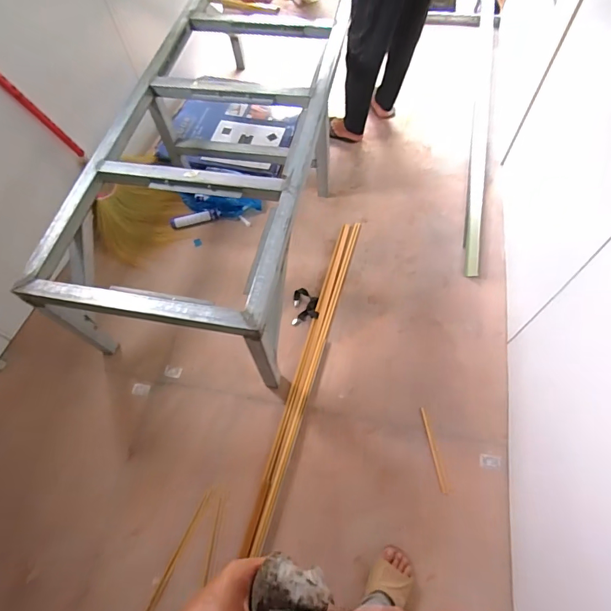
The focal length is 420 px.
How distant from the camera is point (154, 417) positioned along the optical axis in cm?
146.2

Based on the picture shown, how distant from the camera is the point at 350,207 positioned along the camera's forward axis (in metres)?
1.873

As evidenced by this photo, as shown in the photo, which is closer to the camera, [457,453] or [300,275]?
[457,453]

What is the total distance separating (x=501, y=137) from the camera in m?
2.053

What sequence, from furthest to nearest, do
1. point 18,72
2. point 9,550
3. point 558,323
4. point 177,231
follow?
point 177,231
point 18,72
point 9,550
point 558,323

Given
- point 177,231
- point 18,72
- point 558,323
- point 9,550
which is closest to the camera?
point 558,323

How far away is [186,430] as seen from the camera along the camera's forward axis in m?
1.468

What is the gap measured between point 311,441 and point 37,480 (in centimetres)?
89.8

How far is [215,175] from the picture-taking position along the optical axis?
4.292 ft

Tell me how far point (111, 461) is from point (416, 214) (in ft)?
5.076

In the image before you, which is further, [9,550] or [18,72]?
[18,72]

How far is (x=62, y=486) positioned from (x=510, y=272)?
186.3 cm

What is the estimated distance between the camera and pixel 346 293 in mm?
1647

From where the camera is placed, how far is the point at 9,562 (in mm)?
1266

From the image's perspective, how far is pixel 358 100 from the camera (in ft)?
6.177

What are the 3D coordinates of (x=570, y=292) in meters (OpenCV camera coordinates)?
(0.696, -0.034, 1.092)

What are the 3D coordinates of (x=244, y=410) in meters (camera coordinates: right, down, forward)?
(-0.224, 0.382, 1.510)

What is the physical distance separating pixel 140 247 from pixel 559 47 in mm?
1826

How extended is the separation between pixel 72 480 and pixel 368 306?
118.6 cm

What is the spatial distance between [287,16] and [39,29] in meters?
0.983

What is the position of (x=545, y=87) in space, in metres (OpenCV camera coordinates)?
(0.947, -0.860, 1.642)

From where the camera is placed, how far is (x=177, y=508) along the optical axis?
1.385m

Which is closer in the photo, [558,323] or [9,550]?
[558,323]
